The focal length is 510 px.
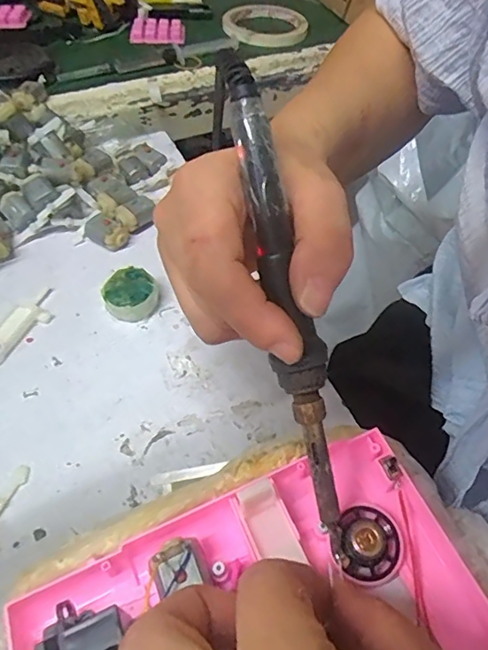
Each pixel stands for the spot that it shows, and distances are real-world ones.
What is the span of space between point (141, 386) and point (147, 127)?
282mm

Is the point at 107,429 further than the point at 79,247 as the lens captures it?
No

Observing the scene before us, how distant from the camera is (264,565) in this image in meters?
0.170

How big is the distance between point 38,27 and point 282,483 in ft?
1.870

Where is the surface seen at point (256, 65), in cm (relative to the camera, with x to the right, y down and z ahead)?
(1.3, -26.4, 50.3)

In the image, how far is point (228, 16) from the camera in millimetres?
585

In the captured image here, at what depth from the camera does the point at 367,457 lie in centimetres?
23.2

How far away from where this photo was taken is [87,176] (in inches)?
15.63

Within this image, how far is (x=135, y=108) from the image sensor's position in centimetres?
46.2

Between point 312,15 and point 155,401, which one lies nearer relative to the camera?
point 155,401

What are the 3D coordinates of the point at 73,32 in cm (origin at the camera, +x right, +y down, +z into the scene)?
(-18.9, -32.8, 56.6)

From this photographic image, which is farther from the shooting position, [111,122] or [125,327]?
[111,122]

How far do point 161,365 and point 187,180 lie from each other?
145mm

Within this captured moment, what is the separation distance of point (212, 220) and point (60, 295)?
195 millimetres

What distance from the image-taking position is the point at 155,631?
0.525ft

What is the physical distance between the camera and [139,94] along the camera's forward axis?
1.528 feet

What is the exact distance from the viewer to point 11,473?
0.272m

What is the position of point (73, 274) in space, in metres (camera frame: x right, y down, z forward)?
(-0.114, -0.035, 0.354)

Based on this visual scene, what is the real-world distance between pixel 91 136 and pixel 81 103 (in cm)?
4.2

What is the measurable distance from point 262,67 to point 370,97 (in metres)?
0.240

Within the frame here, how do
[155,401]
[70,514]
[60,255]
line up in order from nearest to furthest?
[70,514] < [155,401] < [60,255]

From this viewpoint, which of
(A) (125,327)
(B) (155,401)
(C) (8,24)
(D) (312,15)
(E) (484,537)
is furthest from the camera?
(D) (312,15)

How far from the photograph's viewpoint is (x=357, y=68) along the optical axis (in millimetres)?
311
